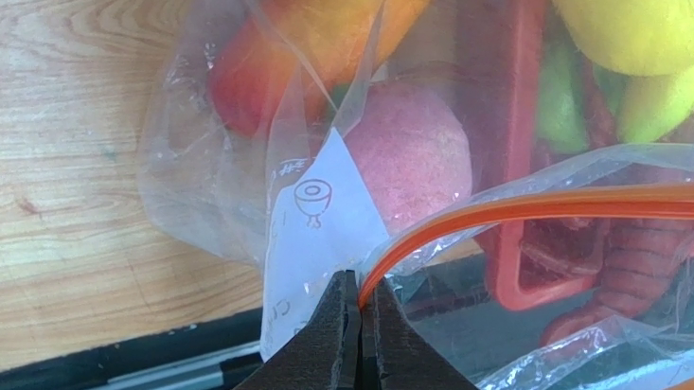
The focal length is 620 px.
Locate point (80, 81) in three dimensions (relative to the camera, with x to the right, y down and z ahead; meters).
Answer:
(-0.119, -0.050, 0.278)

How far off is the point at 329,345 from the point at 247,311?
27.8 centimetres

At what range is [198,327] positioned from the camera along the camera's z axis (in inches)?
14.02

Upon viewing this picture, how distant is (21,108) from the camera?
0.898 ft

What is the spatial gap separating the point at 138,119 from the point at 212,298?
11.1 centimetres

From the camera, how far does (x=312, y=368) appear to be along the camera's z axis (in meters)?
0.086

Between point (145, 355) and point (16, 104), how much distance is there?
0.157 m

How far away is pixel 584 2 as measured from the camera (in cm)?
22.2

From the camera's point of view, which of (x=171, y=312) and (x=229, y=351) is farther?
(x=229, y=351)

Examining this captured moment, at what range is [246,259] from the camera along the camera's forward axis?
1.106 ft

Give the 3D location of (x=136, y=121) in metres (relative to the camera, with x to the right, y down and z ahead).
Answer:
(-0.099, -0.034, 0.294)

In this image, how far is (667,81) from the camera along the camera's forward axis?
0.219 meters

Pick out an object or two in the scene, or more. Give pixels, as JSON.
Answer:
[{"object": "pink peach", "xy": [408, 155]}]

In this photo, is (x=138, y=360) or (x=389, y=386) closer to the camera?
(x=389, y=386)

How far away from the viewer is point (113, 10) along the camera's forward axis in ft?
0.889

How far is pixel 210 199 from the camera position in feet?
0.988

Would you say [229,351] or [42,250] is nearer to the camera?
[42,250]
